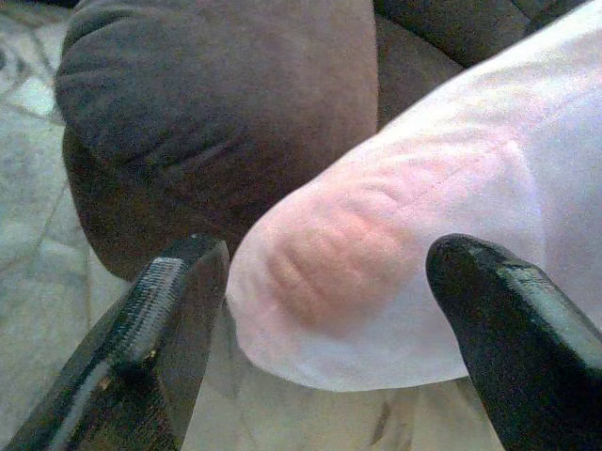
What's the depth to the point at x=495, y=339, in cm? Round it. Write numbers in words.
seven centimetres
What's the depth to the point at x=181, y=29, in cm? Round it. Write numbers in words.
twenty-three centimetres
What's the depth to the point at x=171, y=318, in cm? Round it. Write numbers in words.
six centimetres
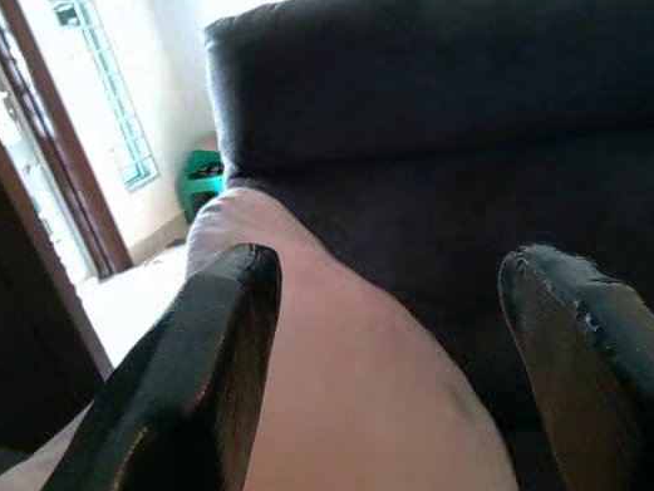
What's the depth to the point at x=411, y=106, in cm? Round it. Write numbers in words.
fifty-four centimetres
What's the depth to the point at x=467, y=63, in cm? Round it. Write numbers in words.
fifty centimetres
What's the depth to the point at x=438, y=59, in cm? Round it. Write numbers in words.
fifty-one centimetres
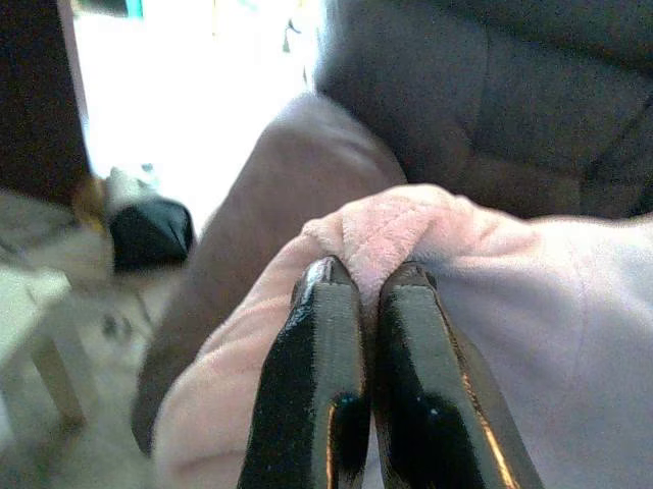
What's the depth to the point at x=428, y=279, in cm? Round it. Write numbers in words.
eight centimetres
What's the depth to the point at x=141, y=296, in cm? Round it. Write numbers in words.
ninety-nine centimetres
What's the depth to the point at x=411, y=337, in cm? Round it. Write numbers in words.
six centimetres
